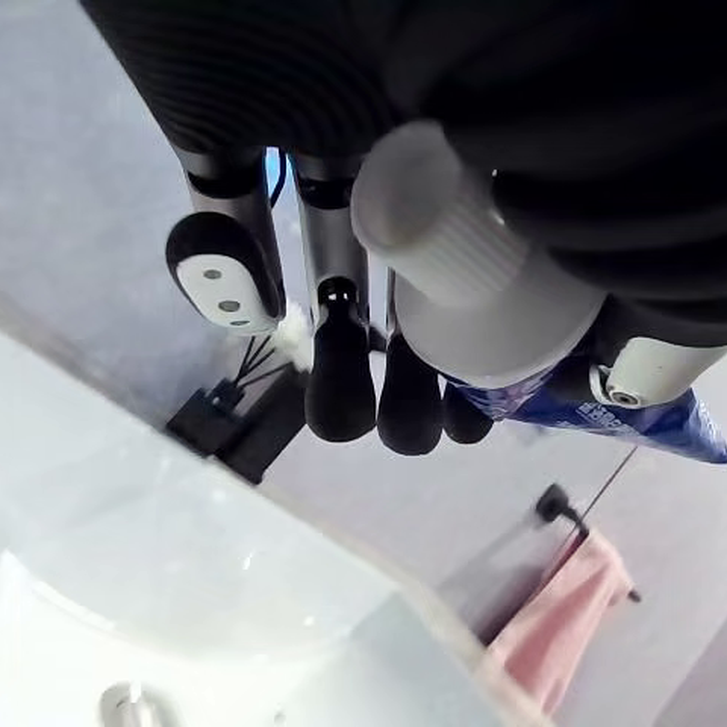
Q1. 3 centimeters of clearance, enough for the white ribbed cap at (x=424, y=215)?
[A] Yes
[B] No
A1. [A]

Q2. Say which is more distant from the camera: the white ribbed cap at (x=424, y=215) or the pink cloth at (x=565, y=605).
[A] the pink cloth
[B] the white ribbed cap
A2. [A]

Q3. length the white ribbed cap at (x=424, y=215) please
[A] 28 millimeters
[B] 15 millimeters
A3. [A]

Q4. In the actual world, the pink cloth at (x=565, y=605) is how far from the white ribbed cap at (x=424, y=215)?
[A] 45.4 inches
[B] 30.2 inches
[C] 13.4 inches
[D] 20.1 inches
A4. [B]

